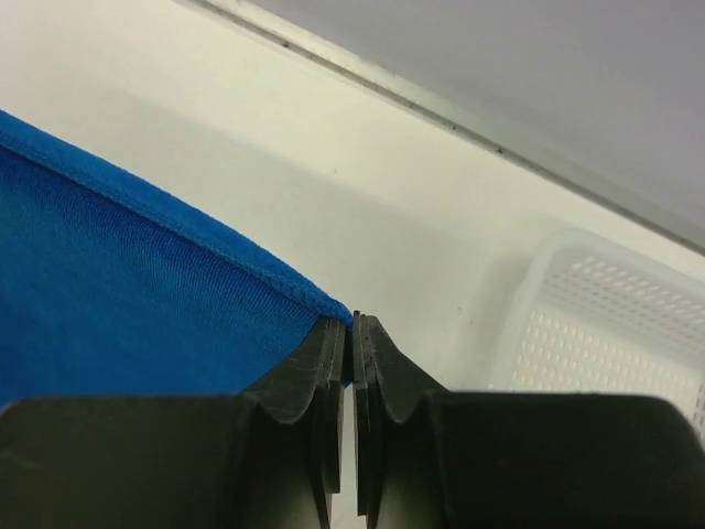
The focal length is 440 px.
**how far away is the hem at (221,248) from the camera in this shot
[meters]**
About 0.134 m.

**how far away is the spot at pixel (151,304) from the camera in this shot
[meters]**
About 0.146 m.

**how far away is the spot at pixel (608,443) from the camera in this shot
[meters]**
About 0.031 m.

